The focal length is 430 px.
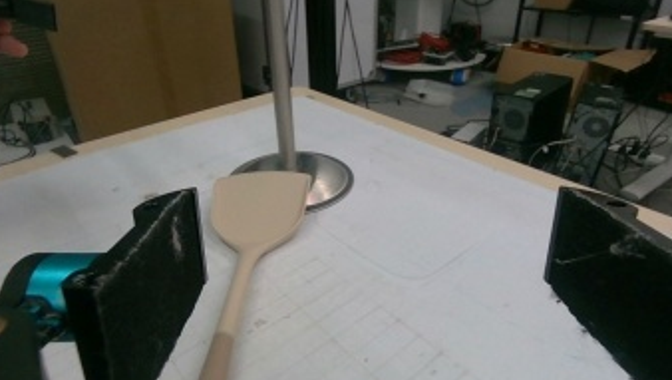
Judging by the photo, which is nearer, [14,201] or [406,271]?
[406,271]

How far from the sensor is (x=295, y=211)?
1.363 ft

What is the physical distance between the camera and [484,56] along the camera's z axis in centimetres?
313.2

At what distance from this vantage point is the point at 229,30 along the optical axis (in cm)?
205.5

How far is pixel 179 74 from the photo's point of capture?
6.527 feet

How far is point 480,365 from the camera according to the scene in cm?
28.3

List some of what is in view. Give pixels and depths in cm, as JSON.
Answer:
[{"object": "spatula", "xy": [251, 219], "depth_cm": 41.2}]

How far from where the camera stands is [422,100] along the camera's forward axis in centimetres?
275.6

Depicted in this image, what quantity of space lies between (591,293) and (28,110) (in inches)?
103.00

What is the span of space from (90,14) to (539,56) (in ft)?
7.40

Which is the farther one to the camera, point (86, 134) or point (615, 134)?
point (615, 134)

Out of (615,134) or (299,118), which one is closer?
(299,118)

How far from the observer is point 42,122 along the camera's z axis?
6.703 ft

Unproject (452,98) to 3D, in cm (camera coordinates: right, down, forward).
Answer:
(74.5, -58.6, 278.5)

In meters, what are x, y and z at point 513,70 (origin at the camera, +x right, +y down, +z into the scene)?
(1.069, -0.717, 2.610)

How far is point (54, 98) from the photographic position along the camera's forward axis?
7.753 feet

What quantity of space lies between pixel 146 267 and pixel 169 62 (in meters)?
2.09

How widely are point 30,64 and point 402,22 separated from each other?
236.9 centimetres
